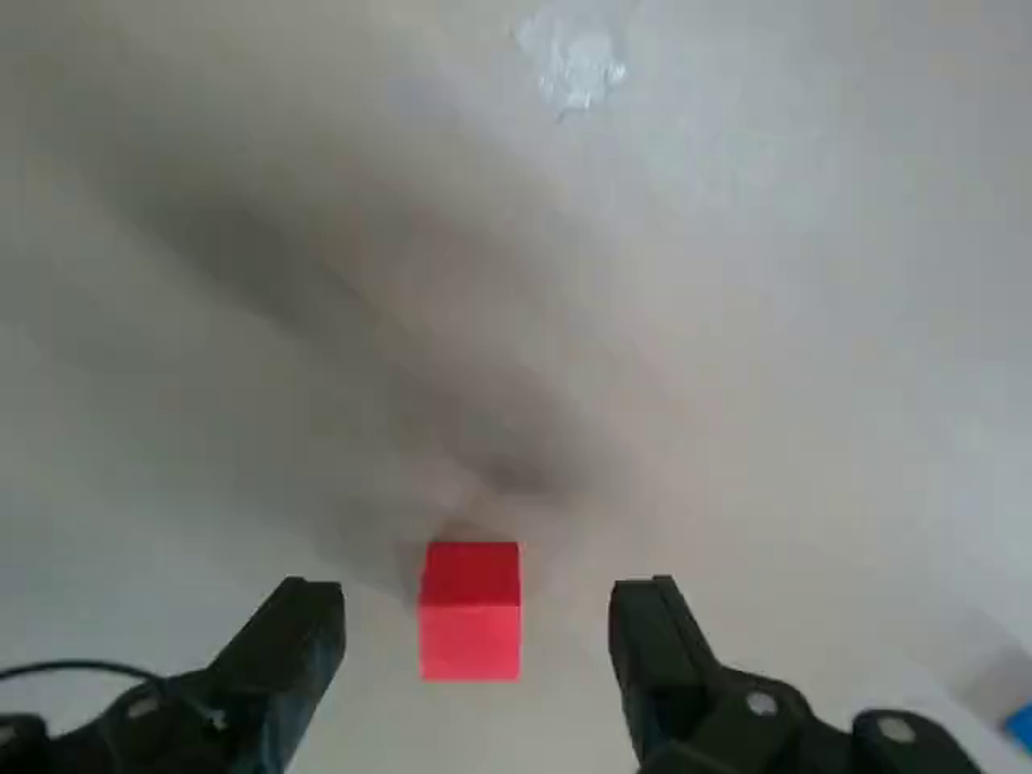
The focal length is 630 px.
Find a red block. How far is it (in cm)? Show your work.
Position in the image: (471, 624)
Opposite edges: (470, 542), (470, 681)
Apparent size = 681 − 542 = 139 px
Real size ≈ 4.8 cm
Distance from the camera = focal length × real size ÷ apparent size = 630 × 4.8 ÷ 139 = 21.8 cm
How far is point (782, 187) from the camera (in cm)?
19.2
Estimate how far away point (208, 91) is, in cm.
17.5
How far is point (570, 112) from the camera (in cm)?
18.1
